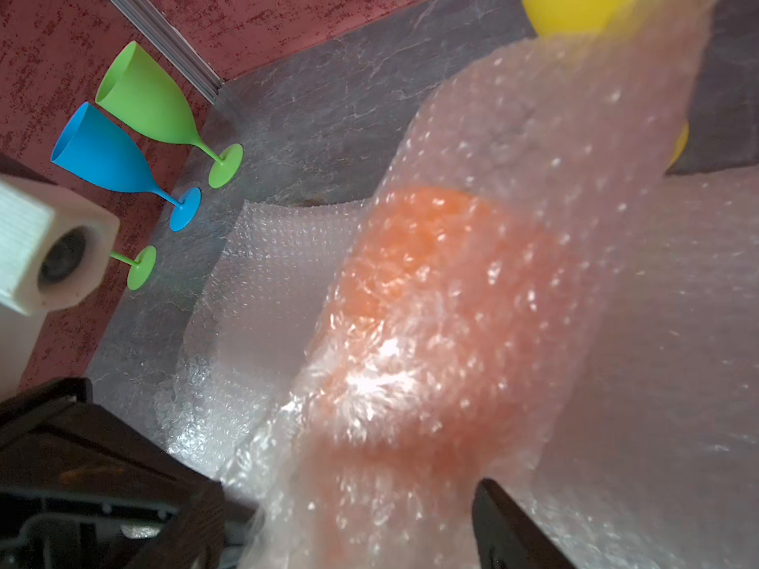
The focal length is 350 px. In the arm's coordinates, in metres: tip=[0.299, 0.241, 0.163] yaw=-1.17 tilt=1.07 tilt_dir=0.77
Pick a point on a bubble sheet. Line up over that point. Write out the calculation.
Bubble sheet: at (249, 330)
Spot straight below the gripper: (473, 508)
Gap right in the image: about -0.180 m
Gap up in the image: about 0.135 m
Image right, in the arm's axes = (cos(yaw), sin(yaw)) = (cos(-1.17), sin(-1.17)) = (0.390, -0.921)
Image up, in the arm's axes = (-sin(yaw), cos(yaw)) = (0.921, 0.390)
Move = gap right * image right + gap up * image up = -0.180 * (0.390, -0.921) + 0.135 * (0.921, 0.390) = (0.054, 0.218) m
Goal = tip + move = (0.299, 0.241) + (0.054, 0.218) = (0.353, 0.459) m
Length of the move = sqrt(0.054^2 + 0.218^2) = 0.225 m
Lined up before the move (within 0.02 m)? 0.225 >= 0.02, so no
